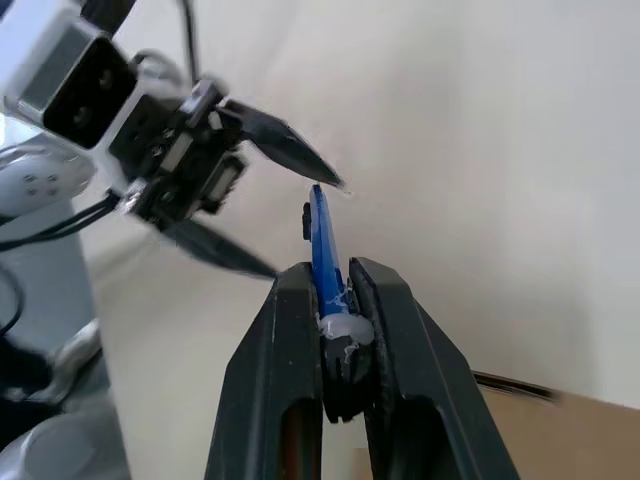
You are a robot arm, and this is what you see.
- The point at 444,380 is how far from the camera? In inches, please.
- Around 2.4 inches
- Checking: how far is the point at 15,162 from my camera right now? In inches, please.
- Around 9.5 inches
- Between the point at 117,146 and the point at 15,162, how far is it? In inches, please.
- Around 4.8 inches
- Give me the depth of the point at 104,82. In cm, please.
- Around 15.3 centimetres
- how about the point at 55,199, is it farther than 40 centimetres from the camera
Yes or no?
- No
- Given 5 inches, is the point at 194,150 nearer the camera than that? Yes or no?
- No
